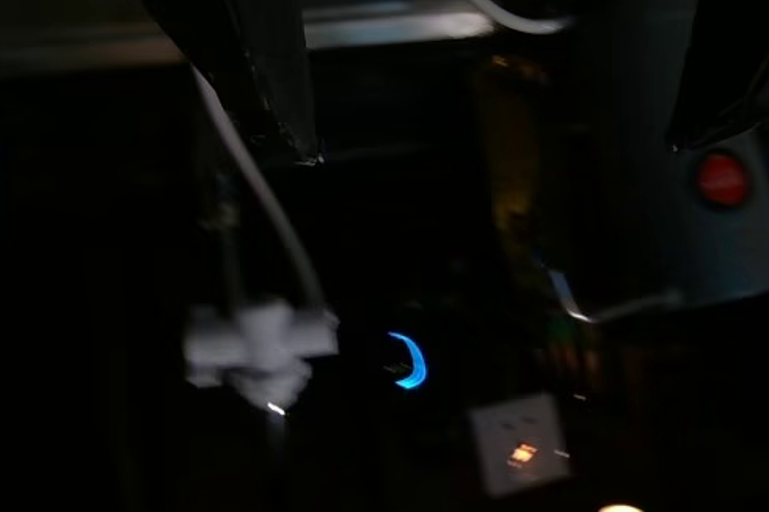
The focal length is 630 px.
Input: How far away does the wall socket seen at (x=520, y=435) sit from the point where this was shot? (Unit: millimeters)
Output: Around 612 mm.
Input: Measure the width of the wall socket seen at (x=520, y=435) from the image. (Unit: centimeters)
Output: I'd estimate 8.6 cm.
